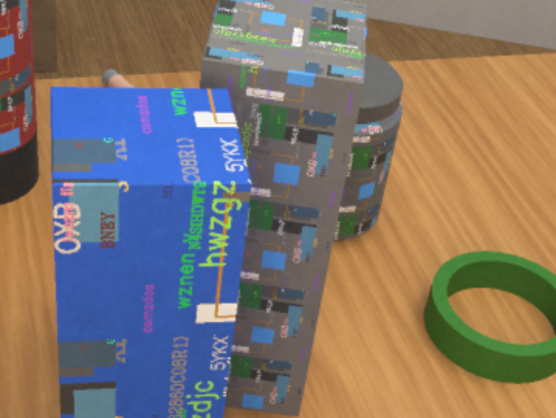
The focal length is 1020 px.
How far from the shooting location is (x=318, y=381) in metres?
0.59

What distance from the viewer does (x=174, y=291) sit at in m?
0.40

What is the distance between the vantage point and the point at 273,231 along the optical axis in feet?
1.60

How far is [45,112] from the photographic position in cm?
77.5

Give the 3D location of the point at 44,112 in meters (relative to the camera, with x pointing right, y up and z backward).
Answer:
(-0.175, 0.072, -0.775)

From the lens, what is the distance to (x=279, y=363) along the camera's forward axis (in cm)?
54.1

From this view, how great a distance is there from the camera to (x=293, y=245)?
0.49 m

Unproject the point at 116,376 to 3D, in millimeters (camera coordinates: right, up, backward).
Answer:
(-68, -71, -429)

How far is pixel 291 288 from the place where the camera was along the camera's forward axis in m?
0.51

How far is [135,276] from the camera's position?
0.40 m

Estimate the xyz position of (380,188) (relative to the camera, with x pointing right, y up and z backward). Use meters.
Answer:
(0.068, 0.014, -0.678)

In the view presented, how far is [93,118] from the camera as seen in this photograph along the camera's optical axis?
0.40m
